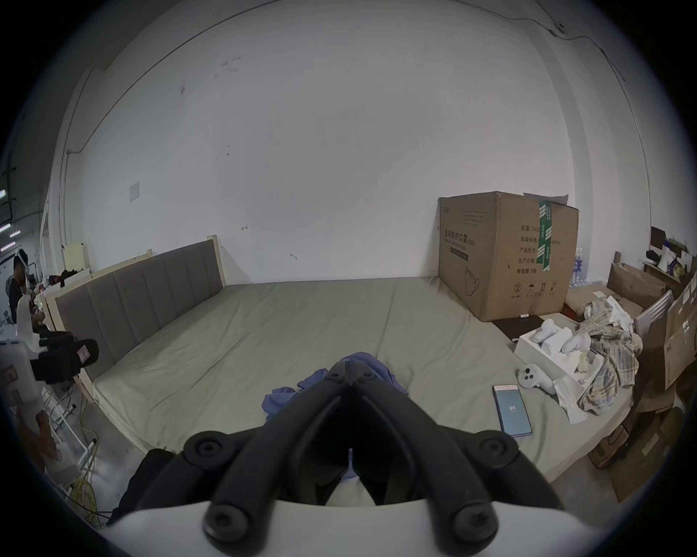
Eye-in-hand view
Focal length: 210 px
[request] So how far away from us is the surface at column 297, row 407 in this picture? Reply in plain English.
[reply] In this image, the depth of the surface at column 297, row 407 is roughly 2.7 inches.
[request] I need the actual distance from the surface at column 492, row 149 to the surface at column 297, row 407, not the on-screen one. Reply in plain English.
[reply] The real-world distance between the surface at column 492, row 149 and the surface at column 297, row 407 is approximately 62.3 inches.
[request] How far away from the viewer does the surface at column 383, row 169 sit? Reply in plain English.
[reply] From the lens, the surface at column 383, row 169 is about 42.7 inches away.
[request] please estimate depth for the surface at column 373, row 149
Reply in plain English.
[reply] The distance between the lens and the surface at column 373, row 149 is 41.3 inches.
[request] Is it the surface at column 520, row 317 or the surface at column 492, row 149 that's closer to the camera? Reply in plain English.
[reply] Depth-wise, of the surface at column 520, row 317 and the surface at column 492, row 149, the nearer is the surface at column 520, row 317.
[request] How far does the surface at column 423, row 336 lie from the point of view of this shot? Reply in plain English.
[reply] Measured from the camera, the surface at column 423, row 336 is 25.5 inches away.
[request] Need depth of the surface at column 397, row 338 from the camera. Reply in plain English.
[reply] From where the picture was taken, the surface at column 397, row 338 is about 25.6 inches away.
